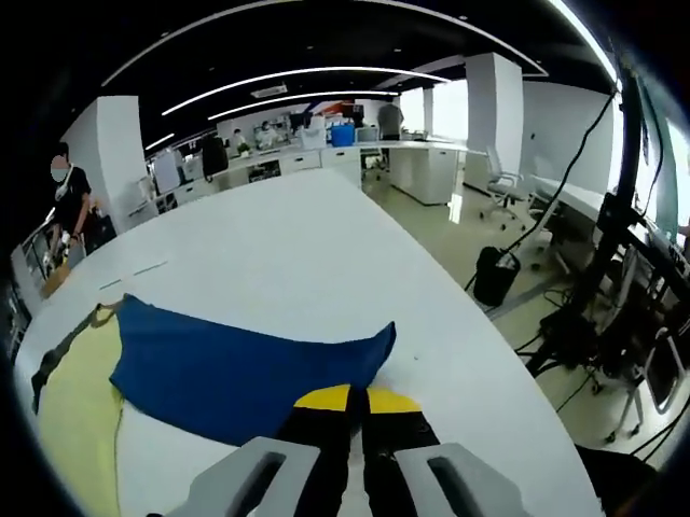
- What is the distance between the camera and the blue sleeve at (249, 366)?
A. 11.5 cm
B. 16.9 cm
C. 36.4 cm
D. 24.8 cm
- B
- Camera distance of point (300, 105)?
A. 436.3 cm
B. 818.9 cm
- A
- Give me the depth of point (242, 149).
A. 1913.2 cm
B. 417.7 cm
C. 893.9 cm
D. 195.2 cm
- B
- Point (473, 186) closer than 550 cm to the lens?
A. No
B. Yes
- B
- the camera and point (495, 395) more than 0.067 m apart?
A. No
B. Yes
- B
